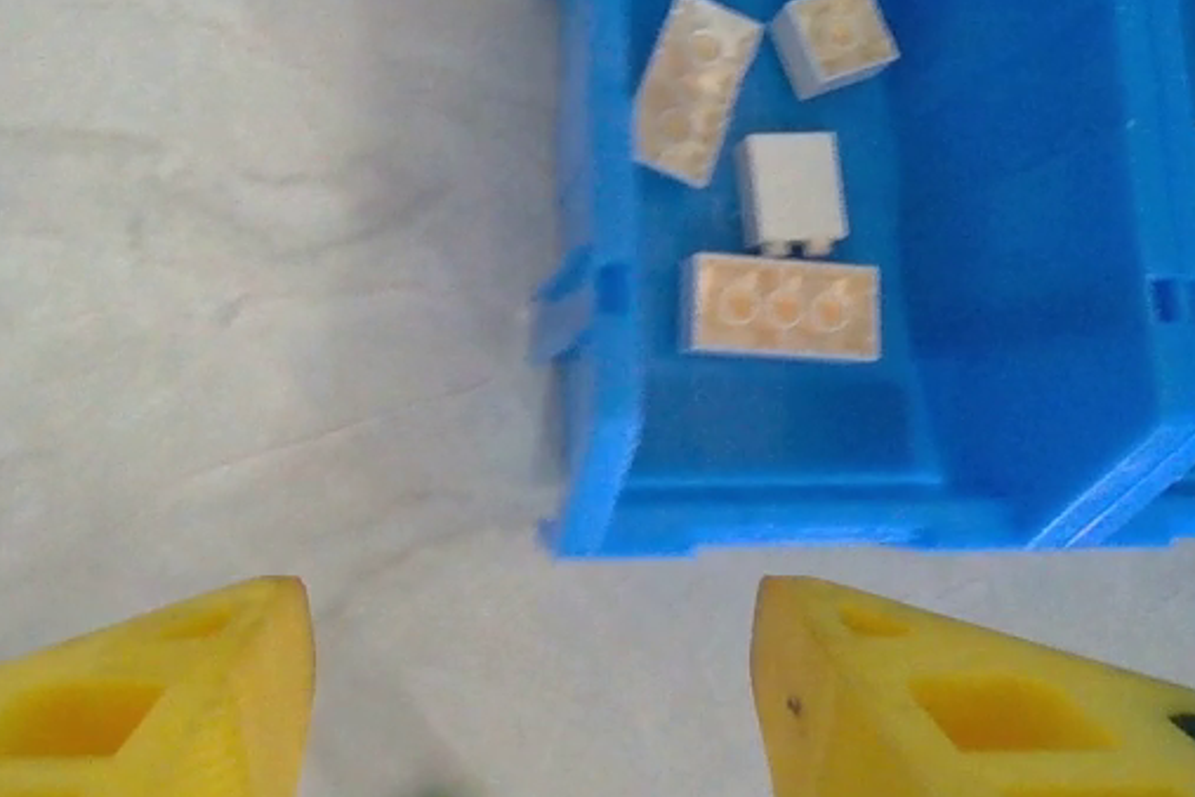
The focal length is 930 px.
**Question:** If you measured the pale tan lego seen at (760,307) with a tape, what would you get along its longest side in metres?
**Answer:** 0.07 m

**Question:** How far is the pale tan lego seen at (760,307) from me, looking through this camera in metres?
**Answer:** 0.31 m

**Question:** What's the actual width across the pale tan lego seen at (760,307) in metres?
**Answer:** 0.03 m

